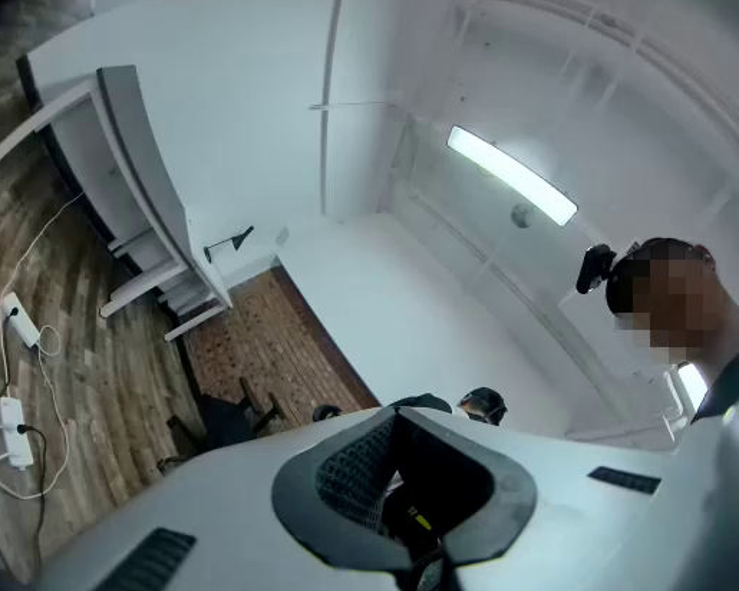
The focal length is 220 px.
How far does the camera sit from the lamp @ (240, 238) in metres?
roughly 1.79 meters
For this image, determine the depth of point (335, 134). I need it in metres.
roughly 1.69 meters
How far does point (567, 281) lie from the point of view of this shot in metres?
roughly 1.43 meters
